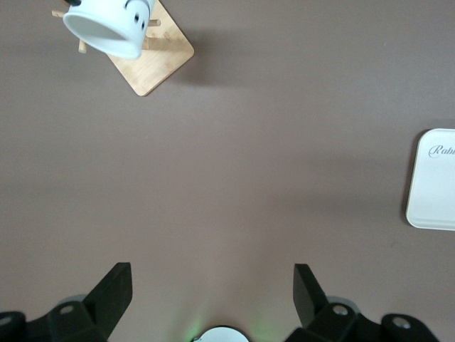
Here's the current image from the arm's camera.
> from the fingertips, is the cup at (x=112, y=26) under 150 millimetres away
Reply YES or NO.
NO
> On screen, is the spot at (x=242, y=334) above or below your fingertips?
below
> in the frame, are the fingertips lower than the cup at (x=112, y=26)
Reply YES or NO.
YES
